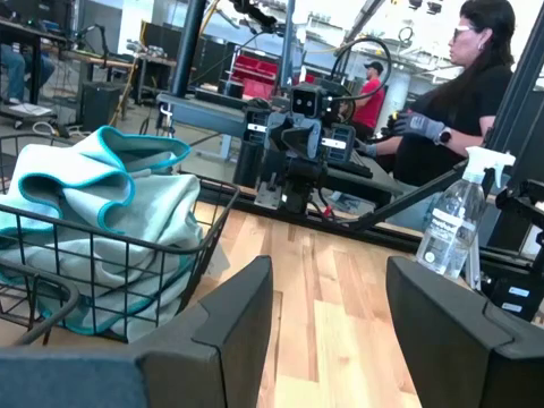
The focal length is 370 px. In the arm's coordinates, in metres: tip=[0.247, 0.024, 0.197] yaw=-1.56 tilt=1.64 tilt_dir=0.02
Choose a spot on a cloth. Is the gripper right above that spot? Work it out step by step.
Cloth: pixel (104, 192)
Spot straight below the gripper: below the image
Gap right in the image ≈ -0.179 m
Gap up in the image ≈ 0.238 m
Image right, in the arm's axes = (cos(yaw), sin(yaw)) = (cos(-1.56), sin(-1.56)) = (0.011, -1.000)
Image up, in the arm's axes = (-sin(yaw), cos(yaw)) = (1.000, 0.011)
Move = gap right · image right + gap up · image up = -0.179 · (0.011, -1.000) + 0.238 · (1.000, 0.011) = (0.236, 0.182) m
Target = tip + move = (0.247, 0.024) + (0.236, 0.182) = (0.483, 0.206) m
Distance to move = √(0.236² + 0.182²) = 0.298 m
Lined up (within 0.02 m)? 0.298 ≥ 0.02, so no
